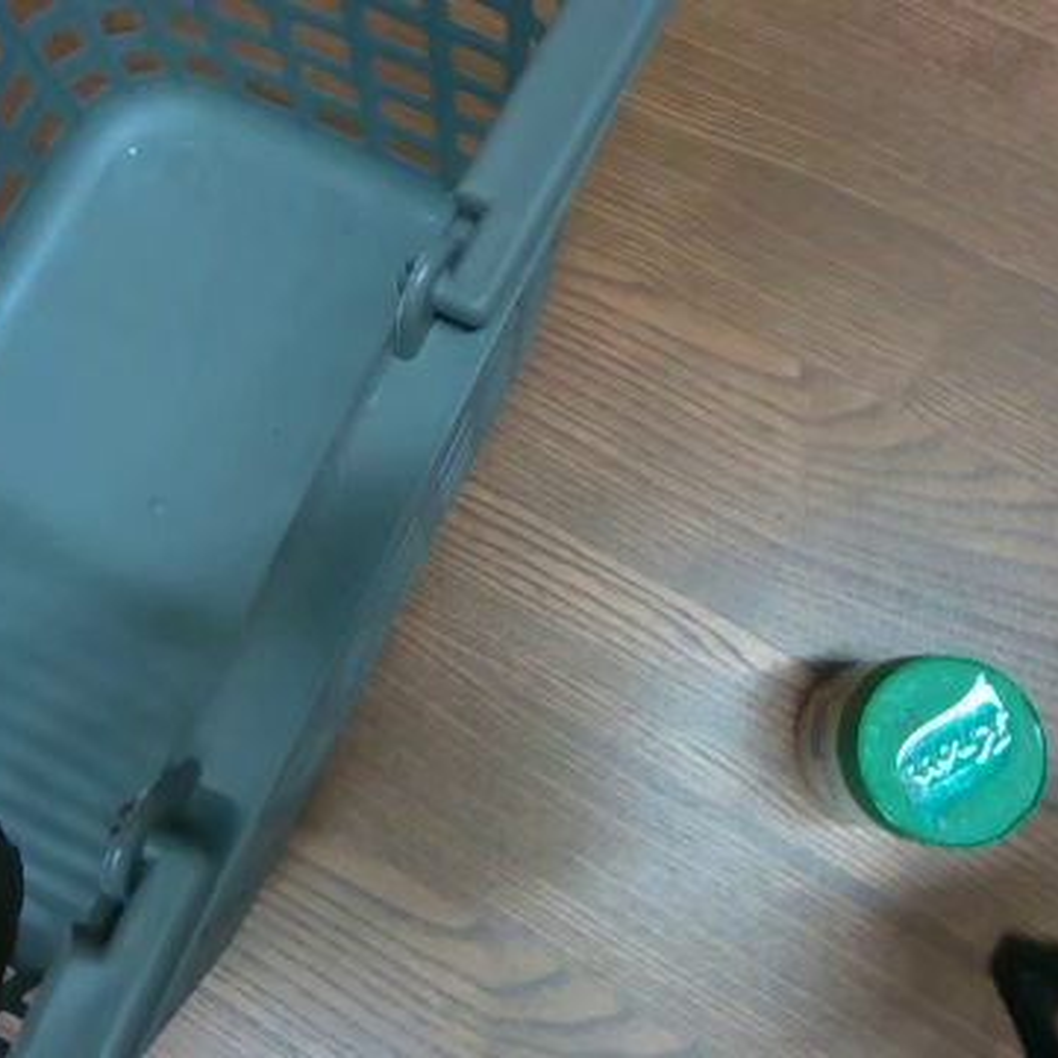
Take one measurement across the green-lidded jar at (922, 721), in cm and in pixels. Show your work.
True span ≈ 6.2 cm
Endpoints: (922, 656), (922, 841)
Span in the image = 841 - 656 = 185 px
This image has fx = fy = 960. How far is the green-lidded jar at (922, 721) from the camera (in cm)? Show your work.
Distance from the camera = focal length * true span / span in the image = 960 * 6.2 / 185 = 32.2 cm
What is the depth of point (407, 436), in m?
0.156
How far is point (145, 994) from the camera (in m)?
0.138
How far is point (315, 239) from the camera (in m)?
0.444
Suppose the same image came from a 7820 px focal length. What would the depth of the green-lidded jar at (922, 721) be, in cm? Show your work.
Distance from the camera = focal length * true span / span in the image = 7820 * 6.2 / 185 = 262.1 cm
